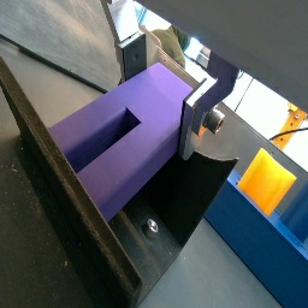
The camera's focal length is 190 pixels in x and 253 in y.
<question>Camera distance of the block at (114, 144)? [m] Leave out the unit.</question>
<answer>0.106</answer>
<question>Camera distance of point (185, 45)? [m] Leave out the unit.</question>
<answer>1.743</answer>
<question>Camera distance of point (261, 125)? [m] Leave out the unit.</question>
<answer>2.563</answer>
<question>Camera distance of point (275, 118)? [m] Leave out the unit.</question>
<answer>2.500</answer>
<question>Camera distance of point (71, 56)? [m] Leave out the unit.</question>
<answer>0.314</answer>
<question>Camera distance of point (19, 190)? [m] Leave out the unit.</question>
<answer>0.101</answer>
